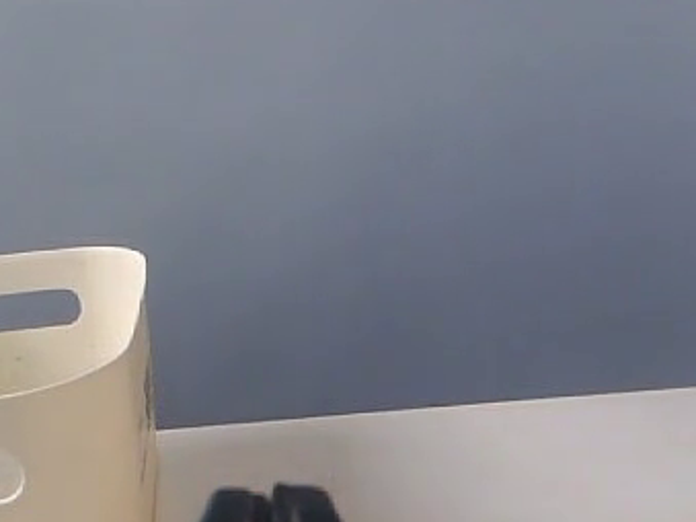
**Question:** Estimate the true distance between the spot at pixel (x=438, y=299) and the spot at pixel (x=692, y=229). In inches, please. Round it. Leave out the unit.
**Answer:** 9

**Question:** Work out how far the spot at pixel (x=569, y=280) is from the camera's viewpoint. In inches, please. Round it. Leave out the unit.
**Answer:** 37

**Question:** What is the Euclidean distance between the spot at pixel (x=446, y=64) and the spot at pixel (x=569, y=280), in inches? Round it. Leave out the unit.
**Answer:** 9

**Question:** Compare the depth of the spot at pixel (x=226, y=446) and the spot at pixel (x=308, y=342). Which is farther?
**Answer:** spot at pixel (x=308, y=342)

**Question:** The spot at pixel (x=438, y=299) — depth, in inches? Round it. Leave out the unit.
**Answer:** 37

